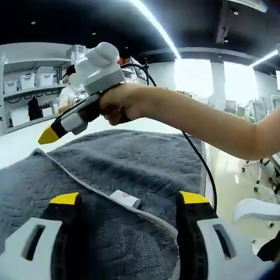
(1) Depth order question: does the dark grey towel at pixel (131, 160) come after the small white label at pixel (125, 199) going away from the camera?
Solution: yes
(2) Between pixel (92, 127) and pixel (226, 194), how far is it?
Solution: Somewhere around 51.2 cm.
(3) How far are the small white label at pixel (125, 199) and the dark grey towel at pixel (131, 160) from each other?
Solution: Best guess: 10.4 cm.
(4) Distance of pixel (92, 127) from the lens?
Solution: 50.1 cm.
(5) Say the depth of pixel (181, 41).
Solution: I'd say 323.8 cm.
